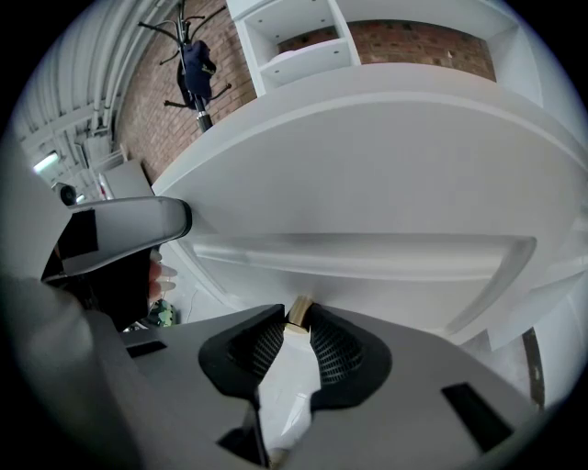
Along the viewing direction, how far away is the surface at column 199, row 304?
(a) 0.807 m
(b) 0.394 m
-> a
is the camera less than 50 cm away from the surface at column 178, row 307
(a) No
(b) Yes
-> a
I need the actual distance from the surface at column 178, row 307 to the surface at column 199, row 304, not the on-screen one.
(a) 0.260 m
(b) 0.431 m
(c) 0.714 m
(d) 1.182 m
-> a
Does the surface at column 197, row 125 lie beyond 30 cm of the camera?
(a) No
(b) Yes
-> b
